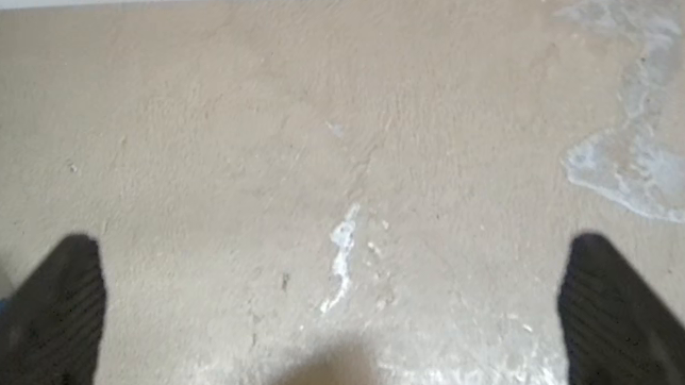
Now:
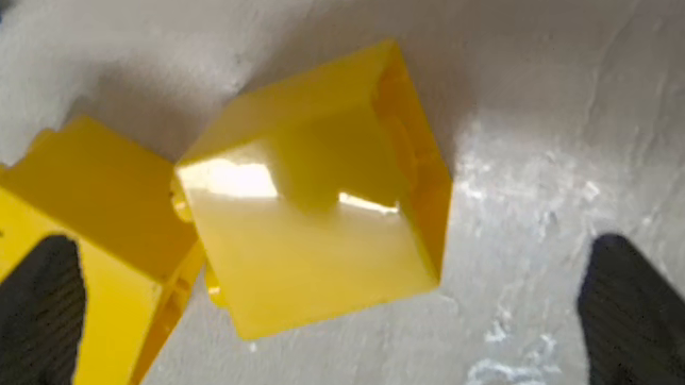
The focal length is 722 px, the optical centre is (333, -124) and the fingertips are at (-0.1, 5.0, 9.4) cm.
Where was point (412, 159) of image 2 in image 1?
out of view
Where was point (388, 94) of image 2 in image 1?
out of view
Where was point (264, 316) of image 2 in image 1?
out of view
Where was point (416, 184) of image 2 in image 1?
out of view
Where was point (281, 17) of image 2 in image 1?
[261, 381]
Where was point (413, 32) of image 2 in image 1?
out of view
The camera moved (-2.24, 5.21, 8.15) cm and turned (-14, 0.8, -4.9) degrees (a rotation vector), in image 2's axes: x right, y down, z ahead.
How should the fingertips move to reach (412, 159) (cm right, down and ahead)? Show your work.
Same point in image 1: out of view, so can't triangulate
Depth by eye ≈ 12.8 cm
Right of the camera ≈ 1.4 cm
Down from the camera ≈ 4.7 cm
Offset = (right, down, depth) - fingertips = (1.4, 4.7, 12.8) - (-0.1, 5.0, 9.4) = (1.5, -0.3, 3.4) cm
Between the fingers? no
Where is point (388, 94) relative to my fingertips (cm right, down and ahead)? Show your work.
Same point in image 1: out of view, so can't triangulate
Depth by eye ≈ 13.1 cm
Right of the camera ≈ 1.0 cm
Down from the camera ≈ 3.7 cm
Offset = (right, down, depth) - fingertips = (1.0, 3.7, 13.1) - (-0.1, 5.0, 9.4) = (1.1, -1.3, 3.7) cm
Between the fingers? no
